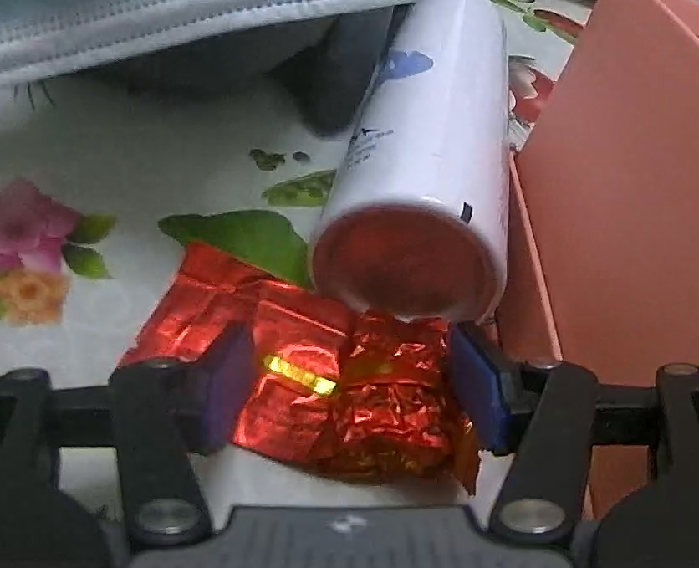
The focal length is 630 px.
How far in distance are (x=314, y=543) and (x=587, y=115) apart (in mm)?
170

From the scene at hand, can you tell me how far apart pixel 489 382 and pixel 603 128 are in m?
0.10

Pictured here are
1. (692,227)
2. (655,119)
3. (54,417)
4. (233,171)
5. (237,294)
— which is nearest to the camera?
(54,417)

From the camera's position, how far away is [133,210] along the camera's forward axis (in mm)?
199

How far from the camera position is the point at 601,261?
0.16 meters

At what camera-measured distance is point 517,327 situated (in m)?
0.20

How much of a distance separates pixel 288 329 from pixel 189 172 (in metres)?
0.08

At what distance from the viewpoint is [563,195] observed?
0.19 meters

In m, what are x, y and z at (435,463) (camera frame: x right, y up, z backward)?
(0.023, -0.049, -0.162)

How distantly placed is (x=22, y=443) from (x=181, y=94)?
0.652 feet

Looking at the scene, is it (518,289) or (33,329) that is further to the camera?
(518,289)

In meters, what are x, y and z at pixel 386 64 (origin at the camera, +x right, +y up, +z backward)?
(0.015, 0.089, -0.243)

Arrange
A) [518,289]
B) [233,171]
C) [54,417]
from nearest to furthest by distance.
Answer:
1. [54,417]
2. [518,289]
3. [233,171]

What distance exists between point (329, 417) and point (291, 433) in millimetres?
11

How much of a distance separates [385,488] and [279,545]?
0.11 metres

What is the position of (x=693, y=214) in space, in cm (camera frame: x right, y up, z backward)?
(8.0, 1.4, -12.9)

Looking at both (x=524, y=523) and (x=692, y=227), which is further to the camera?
(x=692, y=227)

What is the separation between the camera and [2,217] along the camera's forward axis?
0.583 feet

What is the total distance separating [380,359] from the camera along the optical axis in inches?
6.93

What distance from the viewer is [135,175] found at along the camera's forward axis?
0.21 metres

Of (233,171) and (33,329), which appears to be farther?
(233,171)

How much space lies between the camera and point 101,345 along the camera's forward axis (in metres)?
0.17

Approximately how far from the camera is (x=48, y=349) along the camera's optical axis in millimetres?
158
